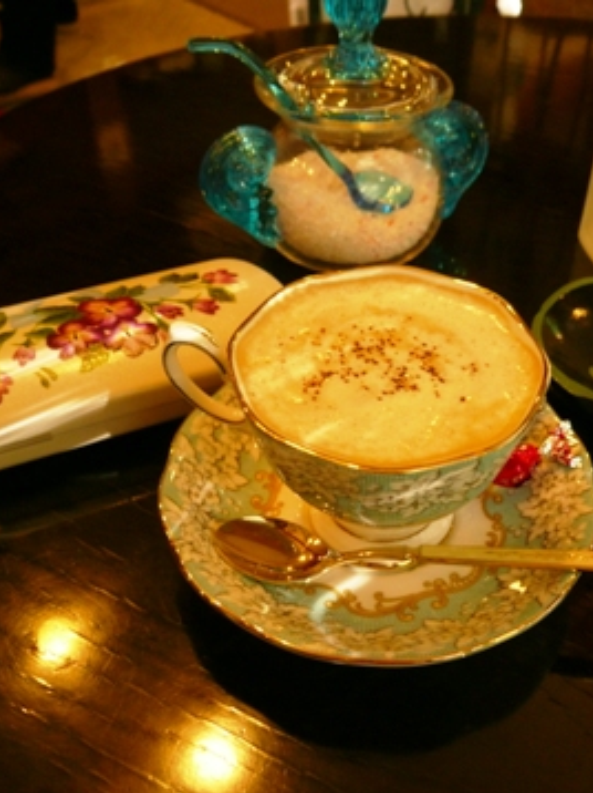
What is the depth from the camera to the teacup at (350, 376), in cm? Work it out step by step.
Edges: (163, 368), (548, 368)
Actual size across the view ≈ 12.5 cm
Apparent size = 548 - 163 = 385 px
Focal length ≈ 860 px
Distance = focal length * actual size / apparent size = 860 * 12.5 / 385 = 27.9 cm
